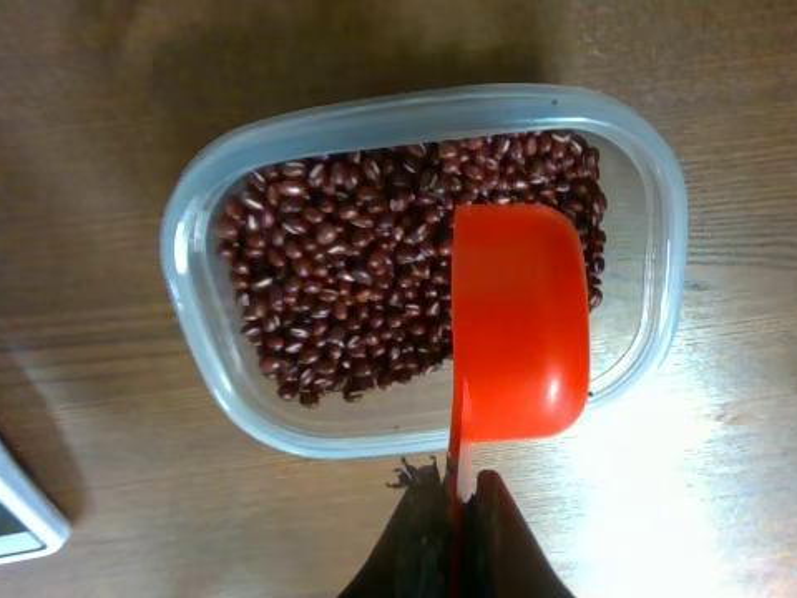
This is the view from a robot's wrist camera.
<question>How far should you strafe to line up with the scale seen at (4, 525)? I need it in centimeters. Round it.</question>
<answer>23 cm to the left</answer>
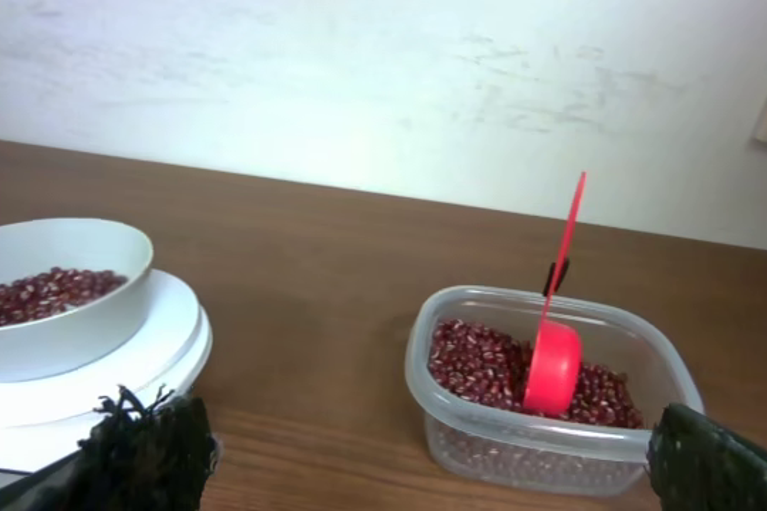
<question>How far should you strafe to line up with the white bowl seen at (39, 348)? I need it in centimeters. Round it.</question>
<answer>20 cm to the left</answer>
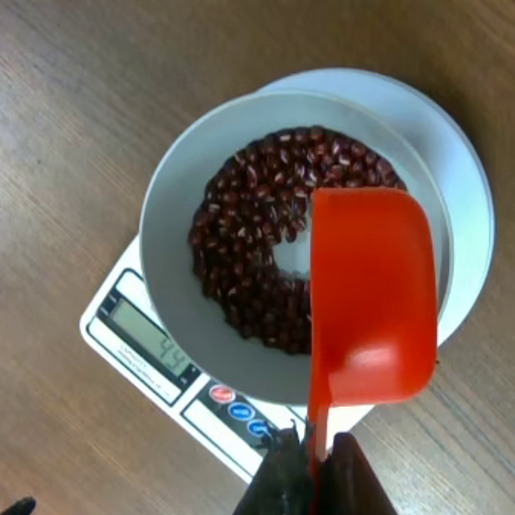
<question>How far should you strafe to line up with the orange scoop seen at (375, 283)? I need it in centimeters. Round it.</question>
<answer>1 cm to the right</answer>
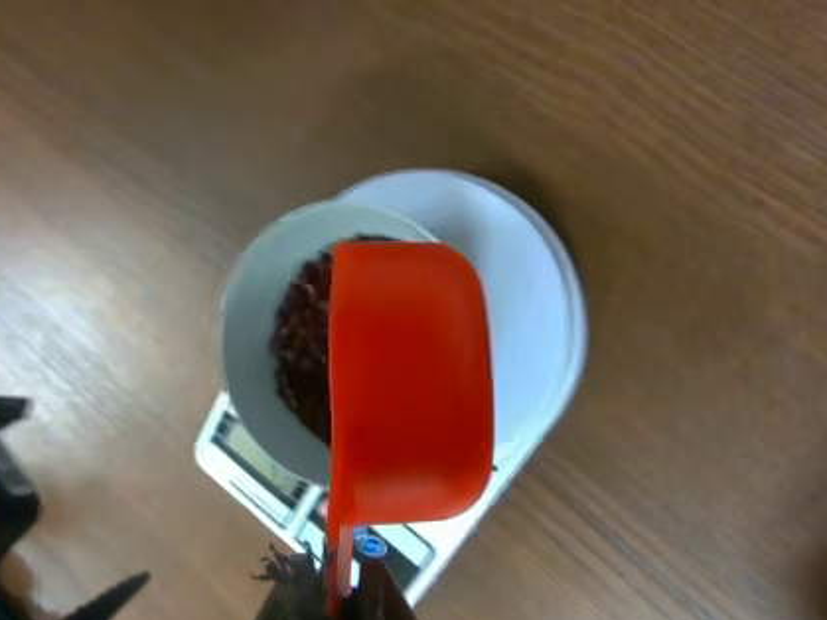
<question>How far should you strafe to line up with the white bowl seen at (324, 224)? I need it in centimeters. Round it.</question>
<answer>1 cm to the left</answer>
